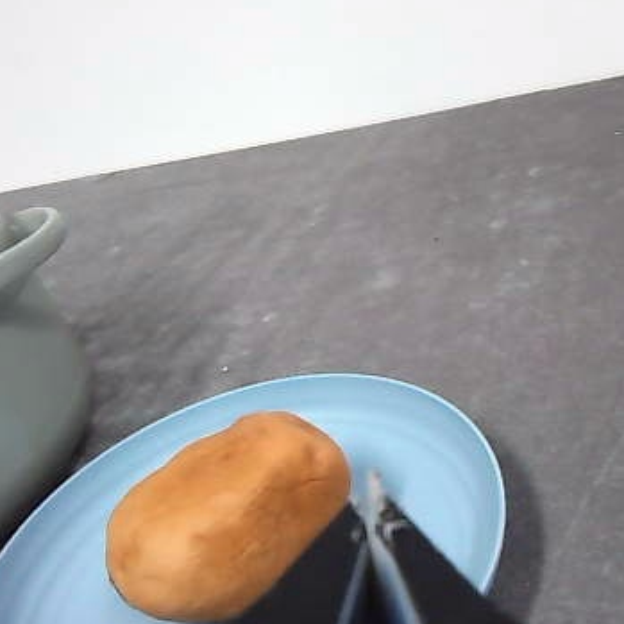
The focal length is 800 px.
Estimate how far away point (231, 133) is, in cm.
84.4
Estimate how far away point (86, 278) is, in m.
0.64
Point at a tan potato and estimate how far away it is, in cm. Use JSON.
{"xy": [211, 528], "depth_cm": 26.4}
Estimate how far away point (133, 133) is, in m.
0.87
